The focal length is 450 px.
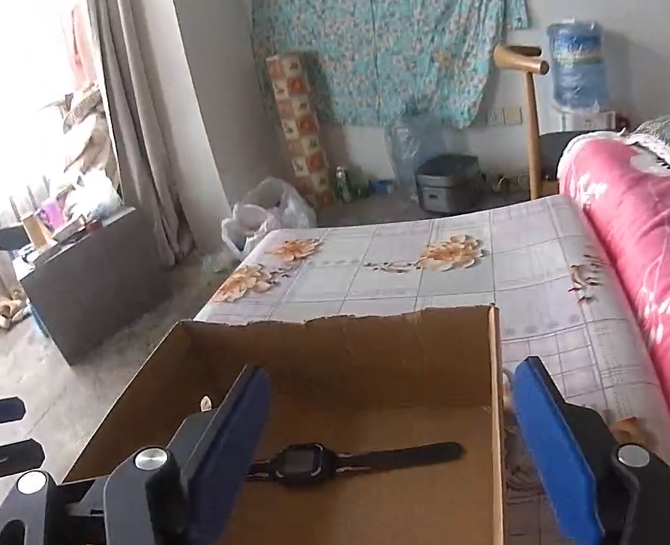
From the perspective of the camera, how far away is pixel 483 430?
35.4 centimetres

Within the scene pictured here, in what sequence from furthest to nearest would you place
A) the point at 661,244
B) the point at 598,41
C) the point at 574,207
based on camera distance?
the point at 598,41
the point at 574,207
the point at 661,244

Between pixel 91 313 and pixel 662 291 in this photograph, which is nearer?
pixel 662 291

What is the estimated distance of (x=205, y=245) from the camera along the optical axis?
2111 millimetres

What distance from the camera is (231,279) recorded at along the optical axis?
734mm

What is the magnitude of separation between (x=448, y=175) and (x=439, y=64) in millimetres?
605

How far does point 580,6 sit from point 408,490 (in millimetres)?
2066

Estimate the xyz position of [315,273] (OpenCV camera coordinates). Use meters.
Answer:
(-0.030, 0.002, 0.682)

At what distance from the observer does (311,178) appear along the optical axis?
215.7cm

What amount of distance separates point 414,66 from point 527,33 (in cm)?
56.1

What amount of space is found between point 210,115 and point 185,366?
1.63 m

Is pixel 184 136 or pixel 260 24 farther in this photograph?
pixel 260 24

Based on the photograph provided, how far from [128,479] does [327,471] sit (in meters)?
0.31

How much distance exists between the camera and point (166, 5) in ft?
4.96

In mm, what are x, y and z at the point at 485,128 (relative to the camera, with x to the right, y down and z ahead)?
(706, -690, 1966)

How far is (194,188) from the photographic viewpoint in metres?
1.96

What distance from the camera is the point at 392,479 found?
337 mm

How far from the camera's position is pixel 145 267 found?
1.72m

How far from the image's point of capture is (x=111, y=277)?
1.59 metres

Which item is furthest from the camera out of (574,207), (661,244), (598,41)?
(598,41)

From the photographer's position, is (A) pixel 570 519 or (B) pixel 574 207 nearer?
(A) pixel 570 519

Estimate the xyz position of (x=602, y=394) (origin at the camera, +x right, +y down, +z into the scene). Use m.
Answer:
(0.228, 0.109, 0.325)

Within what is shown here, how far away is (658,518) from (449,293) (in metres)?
0.51
